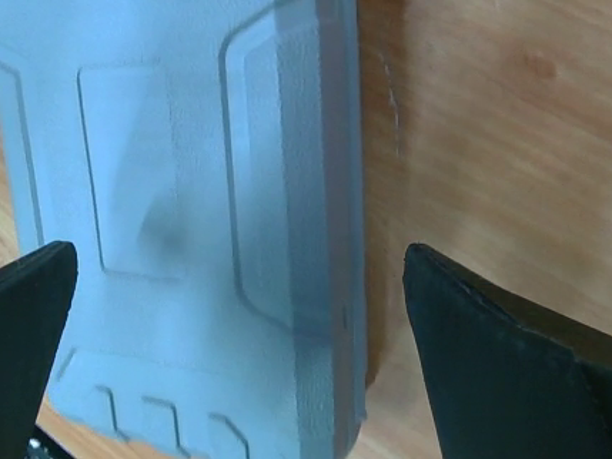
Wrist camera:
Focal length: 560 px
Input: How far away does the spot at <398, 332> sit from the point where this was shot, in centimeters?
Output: approx. 20cm
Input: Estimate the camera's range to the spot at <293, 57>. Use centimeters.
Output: approx. 13cm
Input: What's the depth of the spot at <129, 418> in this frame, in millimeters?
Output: approx. 190mm
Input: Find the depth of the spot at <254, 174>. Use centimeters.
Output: approx. 15cm
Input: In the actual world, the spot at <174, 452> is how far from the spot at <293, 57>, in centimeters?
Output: approx. 14cm
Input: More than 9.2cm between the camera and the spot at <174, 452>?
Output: yes
